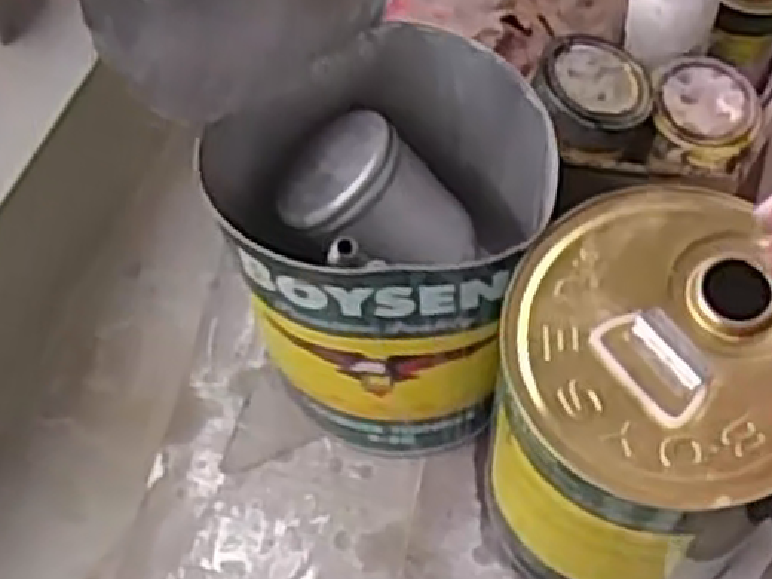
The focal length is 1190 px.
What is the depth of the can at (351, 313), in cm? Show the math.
Edges: (384, 23), (381, 451)
True size: about 23.8 cm
Apparent size = sqrt((384 - 381)^2 + (451 - 23)^2) = 428 px
Distance from the camera = focal length * true size / apparent size = 1190 * 23.8 / 428 = 66.2 cm
